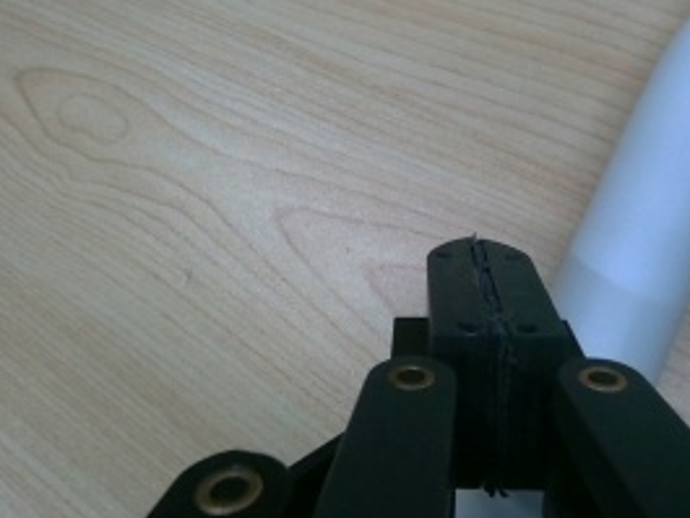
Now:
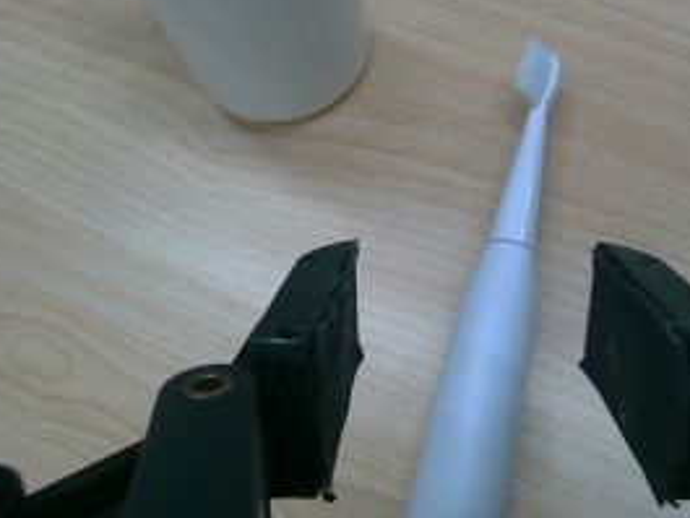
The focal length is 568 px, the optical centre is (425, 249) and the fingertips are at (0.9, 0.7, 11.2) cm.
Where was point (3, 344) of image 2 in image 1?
[51, 101]
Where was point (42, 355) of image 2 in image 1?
[96, 114]
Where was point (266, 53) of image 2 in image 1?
out of view
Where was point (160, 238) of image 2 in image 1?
out of view
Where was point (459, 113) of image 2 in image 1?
out of view
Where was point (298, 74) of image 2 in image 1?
out of view
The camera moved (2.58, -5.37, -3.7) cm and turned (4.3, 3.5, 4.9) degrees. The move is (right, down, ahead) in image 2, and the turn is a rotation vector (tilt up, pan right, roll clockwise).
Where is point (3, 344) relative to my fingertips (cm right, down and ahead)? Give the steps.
In image 1: (51, 101)
Lens distortion: small
With the camera's turn undone = (51, 101) rotated by (-4.3, -3.5, -4.9) degrees = (-5, 175)
Parallax in y = 175 - 344 = -169 px
Pixels from centre = 175 - 249 = -74 px
Depth = (focal length * move down - pixels from centre * move ahead) / parallax = (568 * (-5.37) - (-74) * (-3.7)) / (-169) = (-3050.16 - 273.8) / (-169) = -3323.96 / (-169) = 19.7 cm
Right of the camera = (x - centre x) * depth / focal length = (3 - 425) * 19.7 / 568 = -14.6 cm
Down from the camera = (y - centre y) * depth / focal length = (344 - 249) * 19.7 / 568 = 3.3 cm
Offset = (right, down, depth) - fingertips = (-14.6, 3.3, 19.7) - (0.9, 0.7, 11.2) = (-15.5, 2.6, 8.5) cm
Between the fingers? no
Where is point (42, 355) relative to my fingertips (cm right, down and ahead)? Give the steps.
In image 1: (96, 114)
Lens distortion: small
With the camera's turn undone = (96, 114) rotated by (-4.3, -3.5, -4.9) degrees = (44, 185)
Parallax in y = 185 - 355 = -170 px
Pixels from centre = 185 - 249 = -64 px
Depth = (focal length * move down - pixels from centre * move ahead) / parallax = (568 * (-5.37) - (-64) * (-3.7)) / (-170) = (-3050.16 - 236.8) / (-170) = -3286.96 / (-170) = 19.3 cm
Right of the camera = (x - centre x) * depth / focal length = (42 - 425) * 19.3 / 568 = -13.0 cm
Down from the camera = (y - centre y) * depth / focal length = (355 - 249) * 19.3 / 568 = 3.6 cm
Offset = (right, down, depth) - fingertips = (-13.0, 3.6, 19.3) - (0.9, 0.7, 11.2) = (-13.9, 2.9, 8.1) cm
Between the fingers? no
